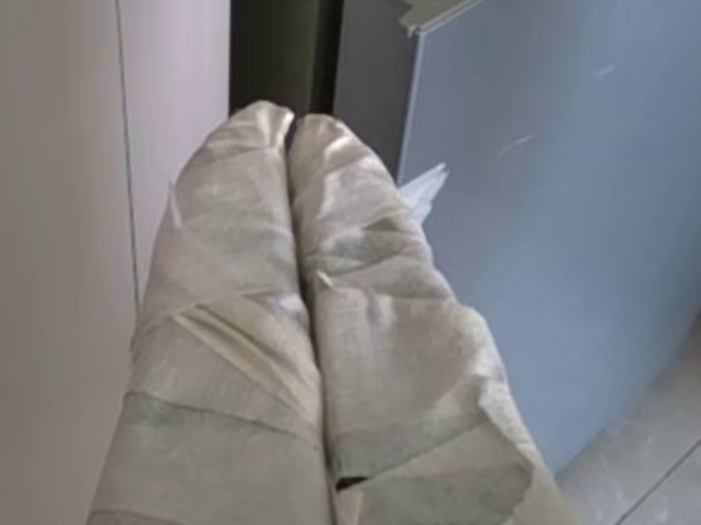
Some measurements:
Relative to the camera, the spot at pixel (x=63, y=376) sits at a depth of 63.1 cm.
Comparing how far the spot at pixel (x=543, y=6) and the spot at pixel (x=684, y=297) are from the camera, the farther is the spot at pixel (x=684, y=297).
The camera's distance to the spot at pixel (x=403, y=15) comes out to 53.8 cm.
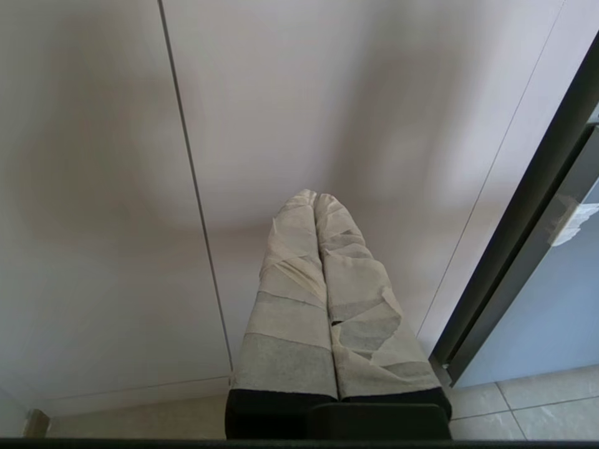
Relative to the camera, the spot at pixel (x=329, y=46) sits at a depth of 47.3 cm.
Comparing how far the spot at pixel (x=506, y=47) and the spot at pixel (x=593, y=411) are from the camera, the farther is the spot at pixel (x=593, y=411).
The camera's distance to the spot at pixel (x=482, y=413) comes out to 113.0 cm.
